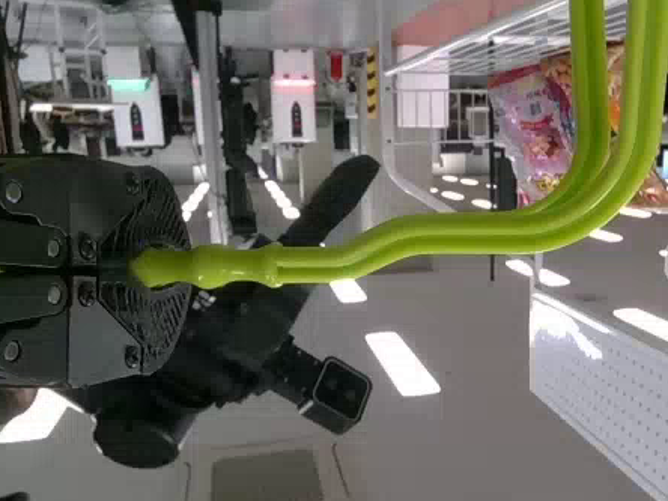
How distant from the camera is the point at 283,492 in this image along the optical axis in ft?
9.18

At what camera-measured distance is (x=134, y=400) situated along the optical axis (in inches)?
20.38

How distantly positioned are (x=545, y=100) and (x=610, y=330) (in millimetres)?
320

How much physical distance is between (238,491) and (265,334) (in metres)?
2.69

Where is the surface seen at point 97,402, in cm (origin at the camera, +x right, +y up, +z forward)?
(-20.3, -13.1, 52.4)

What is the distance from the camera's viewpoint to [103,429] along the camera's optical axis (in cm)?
51.7

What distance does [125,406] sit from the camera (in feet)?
1.69

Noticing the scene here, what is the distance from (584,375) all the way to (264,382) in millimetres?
565

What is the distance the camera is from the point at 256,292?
38.9cm

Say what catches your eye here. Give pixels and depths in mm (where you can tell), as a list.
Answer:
- pink bag (530,116): 783 mm
- green handles (512,227)

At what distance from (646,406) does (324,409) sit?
46.9 cm

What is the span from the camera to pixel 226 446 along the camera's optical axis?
3263mm

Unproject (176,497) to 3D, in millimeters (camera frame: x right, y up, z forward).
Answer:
(-744, -1176, 2845)

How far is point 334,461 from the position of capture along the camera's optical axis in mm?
3008

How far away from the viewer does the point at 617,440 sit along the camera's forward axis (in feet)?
2.52
